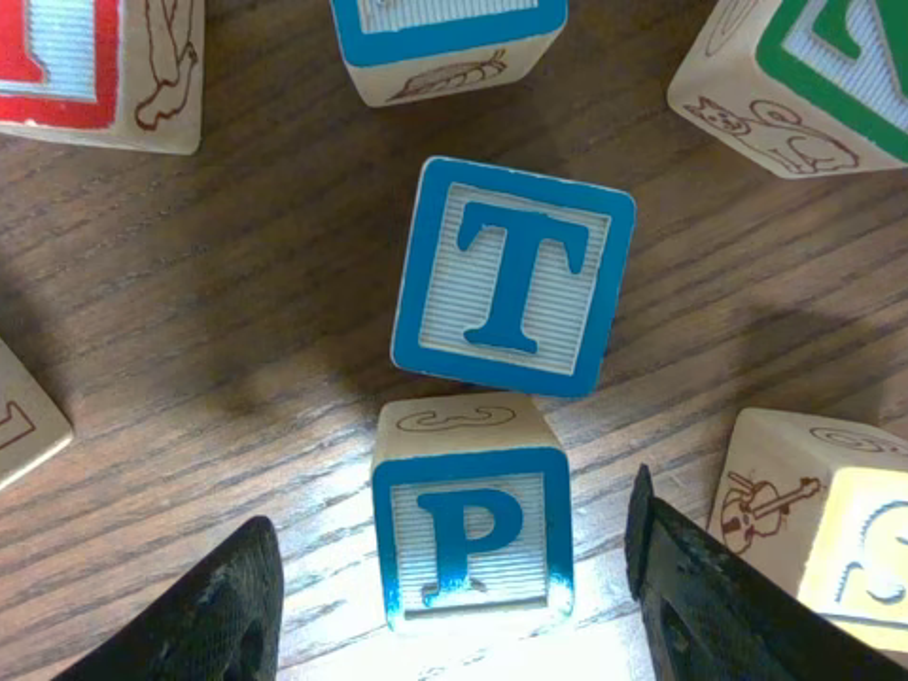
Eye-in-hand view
Q1. What about the cube at (867, 523), within 0.2 metres of the jaw tips? Return a boolean.
A1. true

